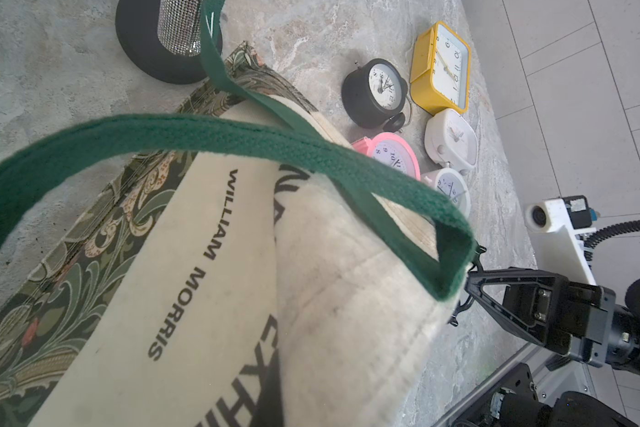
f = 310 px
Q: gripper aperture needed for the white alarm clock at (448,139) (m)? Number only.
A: 0.109
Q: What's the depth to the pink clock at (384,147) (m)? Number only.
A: 0.454
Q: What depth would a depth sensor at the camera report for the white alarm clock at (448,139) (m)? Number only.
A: 0.513
